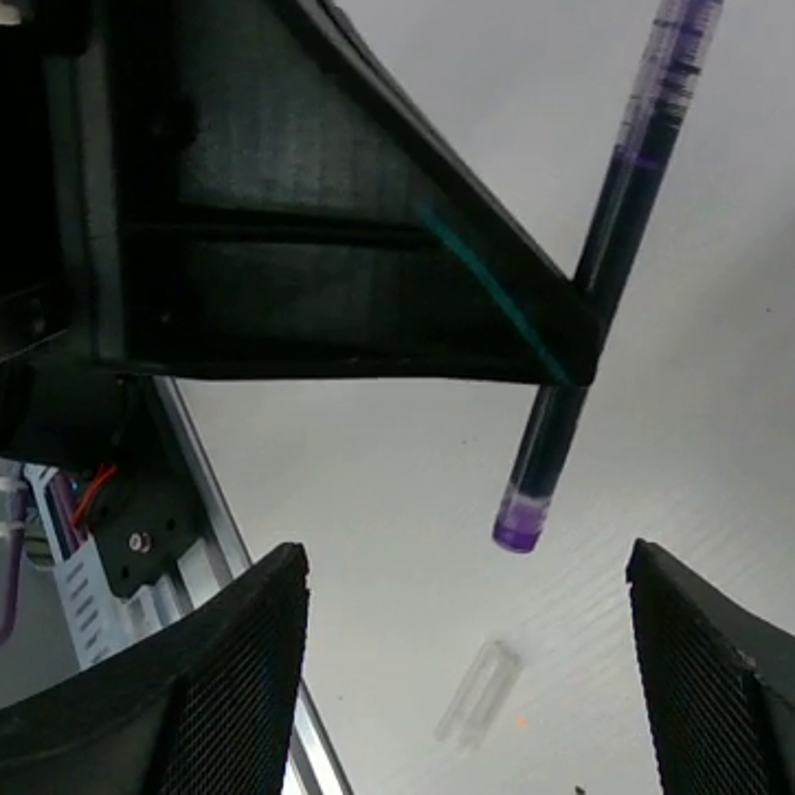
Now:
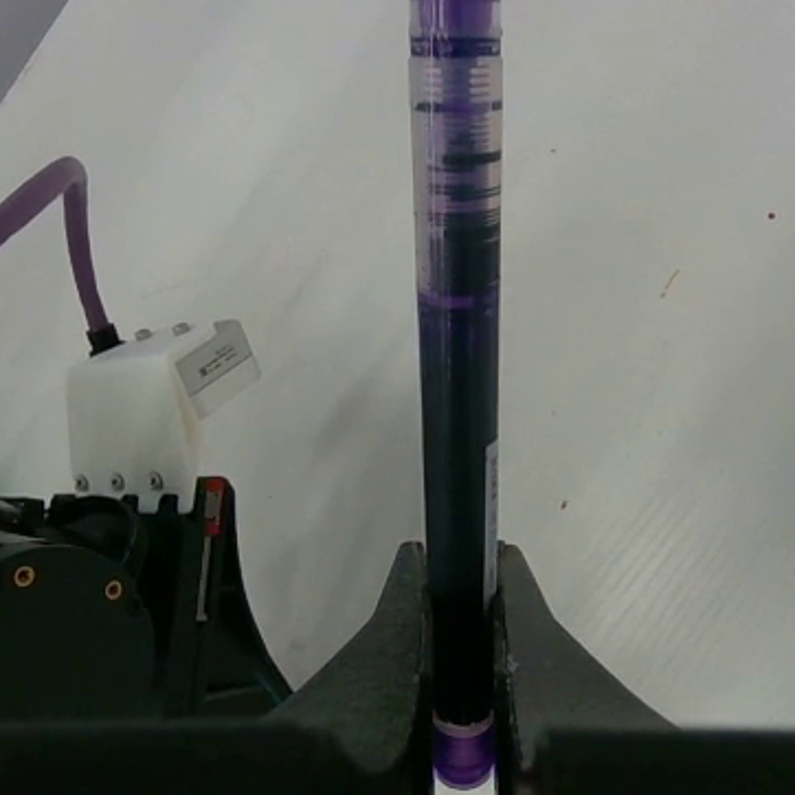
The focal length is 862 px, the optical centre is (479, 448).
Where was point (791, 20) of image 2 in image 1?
out of view
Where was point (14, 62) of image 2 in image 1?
out of view
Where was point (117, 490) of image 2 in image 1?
moved
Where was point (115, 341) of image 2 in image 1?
moved
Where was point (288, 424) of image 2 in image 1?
hidden
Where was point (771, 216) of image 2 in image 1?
out of view
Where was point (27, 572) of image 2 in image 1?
moved
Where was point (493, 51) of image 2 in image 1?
moved
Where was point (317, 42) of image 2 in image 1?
out of view
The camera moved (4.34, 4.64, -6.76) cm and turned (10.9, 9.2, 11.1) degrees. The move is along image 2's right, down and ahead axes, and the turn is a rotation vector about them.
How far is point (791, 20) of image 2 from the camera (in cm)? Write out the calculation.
In image 1: out of view, so can't triangulate
Depth ~ 34.7 cm
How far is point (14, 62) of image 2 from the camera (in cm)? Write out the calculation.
In image 1: out of view, so can't triangulate
Depth ~ 65.6 cm
